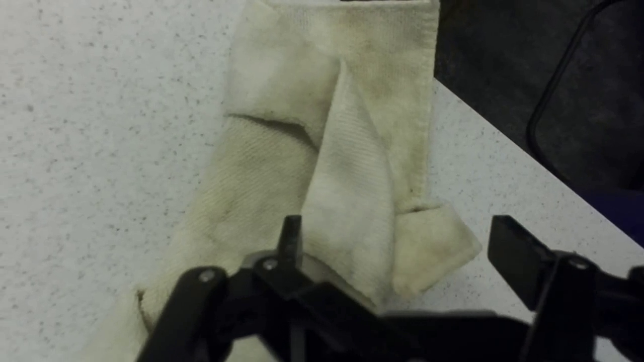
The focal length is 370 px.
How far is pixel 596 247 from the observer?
296 millimetres

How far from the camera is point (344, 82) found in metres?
0.194

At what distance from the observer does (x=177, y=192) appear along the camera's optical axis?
209mm

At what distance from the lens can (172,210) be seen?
0.209m

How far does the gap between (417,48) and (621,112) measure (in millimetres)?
1565

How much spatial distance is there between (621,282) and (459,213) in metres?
0.145

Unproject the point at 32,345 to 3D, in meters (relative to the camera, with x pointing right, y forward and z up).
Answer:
(-0.156, 0.198, -0.088)

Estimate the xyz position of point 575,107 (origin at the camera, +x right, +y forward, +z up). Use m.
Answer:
(0.891, 1.307, 0.263)

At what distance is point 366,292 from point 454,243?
0.199 ft

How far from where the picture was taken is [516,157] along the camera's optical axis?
26.6cm

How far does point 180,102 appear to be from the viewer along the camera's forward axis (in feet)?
0.671

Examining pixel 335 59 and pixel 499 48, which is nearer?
pixel 335 59

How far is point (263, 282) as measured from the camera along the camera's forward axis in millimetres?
109

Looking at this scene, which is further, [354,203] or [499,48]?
[499,48]

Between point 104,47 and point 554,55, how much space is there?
4.747 ft

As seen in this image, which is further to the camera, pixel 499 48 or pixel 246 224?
pixel 499 48

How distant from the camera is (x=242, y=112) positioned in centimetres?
19.7
